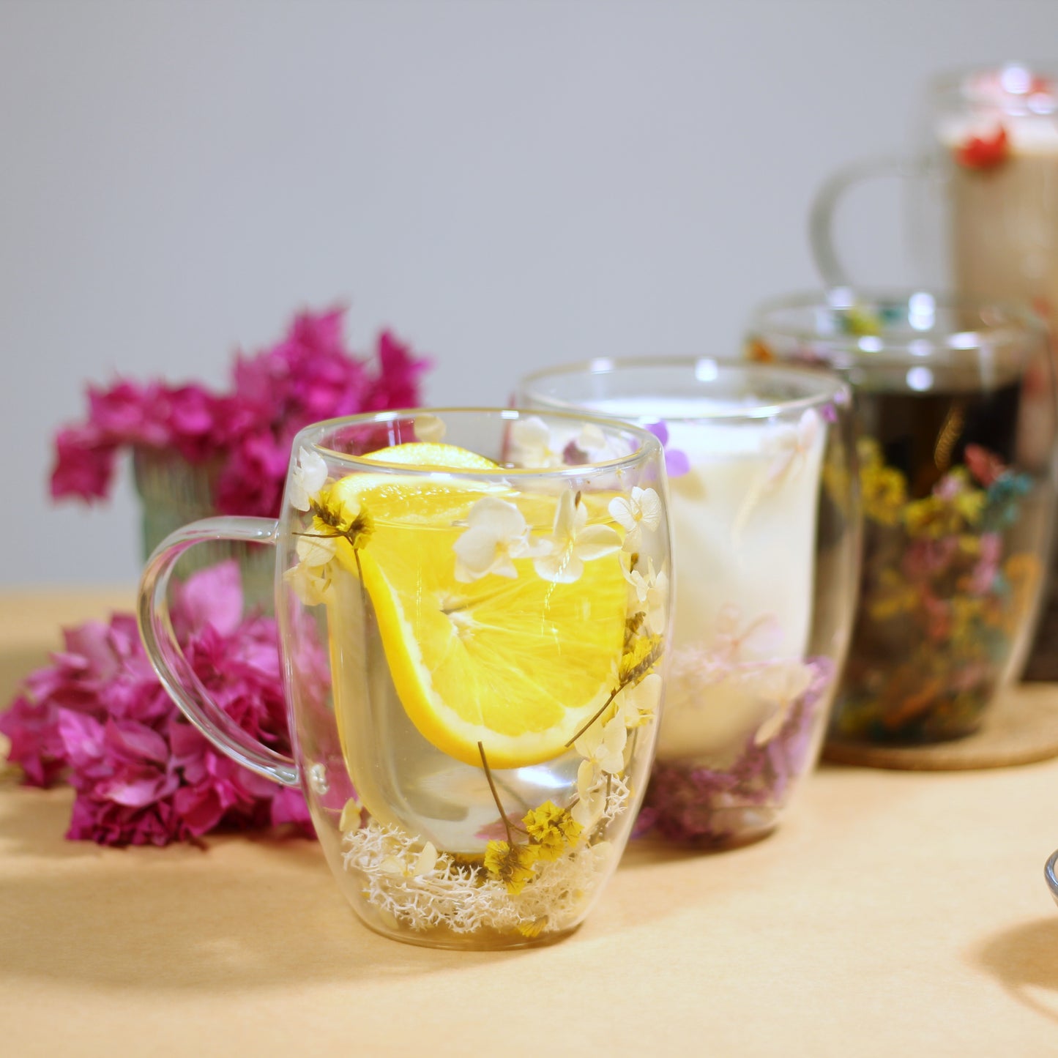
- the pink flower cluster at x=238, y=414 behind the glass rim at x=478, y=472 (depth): 6 inches
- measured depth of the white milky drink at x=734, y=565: 21 inches
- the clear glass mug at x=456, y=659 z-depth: 19 inches
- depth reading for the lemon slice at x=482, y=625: 19 inches
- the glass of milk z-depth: 21 inches
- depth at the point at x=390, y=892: 20 inches
